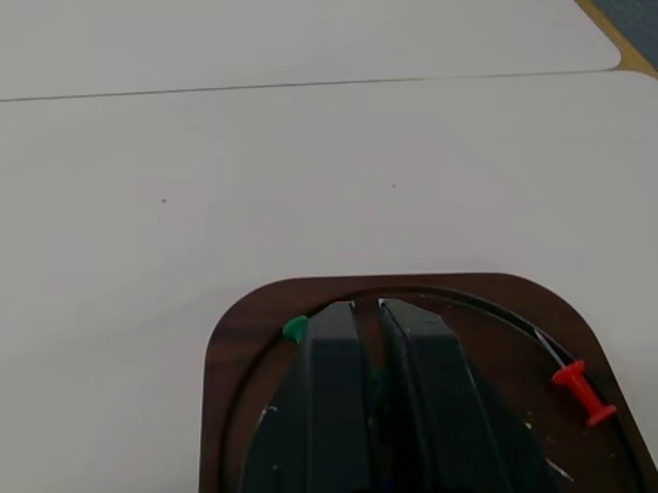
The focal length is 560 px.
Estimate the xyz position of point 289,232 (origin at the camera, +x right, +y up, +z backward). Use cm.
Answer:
(-1.2, 0.4, -17.2)

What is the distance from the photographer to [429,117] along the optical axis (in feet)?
0.708

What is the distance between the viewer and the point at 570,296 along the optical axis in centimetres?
16.8

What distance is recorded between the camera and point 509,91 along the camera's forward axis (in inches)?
9.17

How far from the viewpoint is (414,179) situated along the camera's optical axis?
7.54 inches

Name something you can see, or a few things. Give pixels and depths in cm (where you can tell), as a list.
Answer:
- red pushpin (584, 391): 13.1 cm
- tray (246, 357): 12.8 cm
- green pushpin (293, 330)

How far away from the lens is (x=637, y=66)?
0.842 feet

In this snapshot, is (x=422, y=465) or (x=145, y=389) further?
(x=145, y=389)

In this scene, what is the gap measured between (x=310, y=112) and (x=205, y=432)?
5.16 inches

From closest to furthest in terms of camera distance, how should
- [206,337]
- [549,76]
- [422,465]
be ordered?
[422,465]
[206,337]
[549,76]

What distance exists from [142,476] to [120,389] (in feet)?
0.075

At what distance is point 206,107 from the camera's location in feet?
0.680

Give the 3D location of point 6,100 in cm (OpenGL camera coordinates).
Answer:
(-11.7, 5.3, -20.1)

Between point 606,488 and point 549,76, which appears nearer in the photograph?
point 606,488

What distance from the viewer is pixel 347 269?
16.5cm

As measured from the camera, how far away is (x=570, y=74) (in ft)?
0.809

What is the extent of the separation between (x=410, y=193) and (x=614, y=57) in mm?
142
